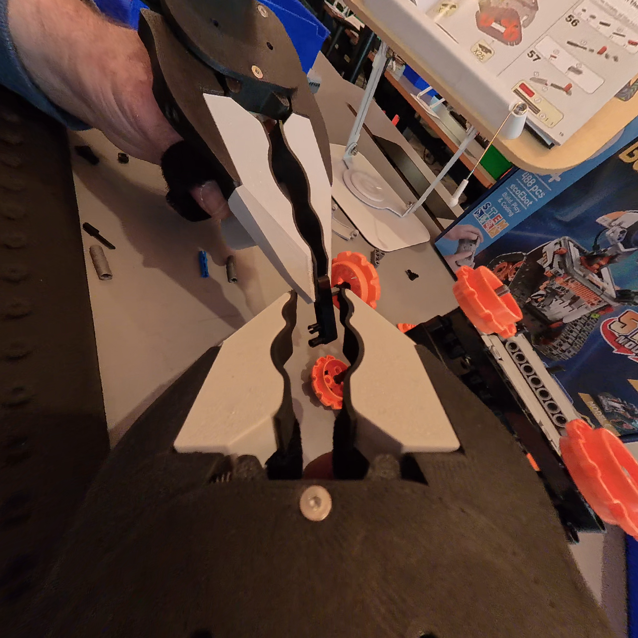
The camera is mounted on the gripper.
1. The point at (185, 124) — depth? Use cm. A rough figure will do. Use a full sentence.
In camera coordinates, the point at (185, 124) has a depth of 11 cm.
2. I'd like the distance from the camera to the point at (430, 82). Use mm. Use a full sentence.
Measured from the camera, the point at (430, 82) is 282 mm away.
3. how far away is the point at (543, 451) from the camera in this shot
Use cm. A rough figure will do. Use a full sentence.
From the lens, the point at (543, 451) is about 11 cm away.
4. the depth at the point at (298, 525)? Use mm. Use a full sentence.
Measured from the camera, the point at (298, 525) is 47 mm away.
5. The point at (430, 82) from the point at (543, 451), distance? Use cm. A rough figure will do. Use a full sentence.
The point at (430, 82) and the point at (543, 451) sit about 35 cm from each other.
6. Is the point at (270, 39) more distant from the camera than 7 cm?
Yes
